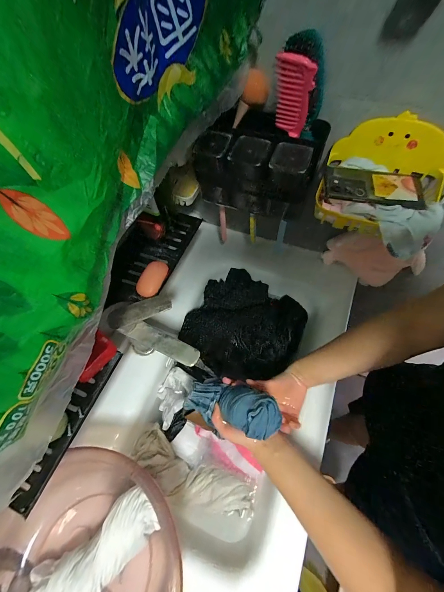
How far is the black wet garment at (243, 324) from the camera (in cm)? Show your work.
Edge pixels: (190, 310), (286, 368)
Real size ≈ 28.8 cm
Size in the image = √((286 - 190)² + (368 - 310)²) = 112 px
Focal length ≈ 260 px
Distance = focal length × real size / size in the image = 260 × 28.8 / 112 = 66.9 cm
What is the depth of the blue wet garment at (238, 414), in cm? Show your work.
Edge pixels: (186, 397), (281, 424)
Real size ≈ 16.5 cm
Size in the image = √((281 - 186)² + (424 - 397)²) = 99 px
Distance = focal length × real size / size in the image = 260 × 16.5 / 99 = 43.3 cm
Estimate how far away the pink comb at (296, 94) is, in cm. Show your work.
Edge pixels: (296, 53), (296, 138)
Real size ≈ 12.8 cm
Size in the image = 138 - 53 = 85 px
Distance = focal length × real size / size in the image = 260 × 12.8 / 85 = 39.2 cm
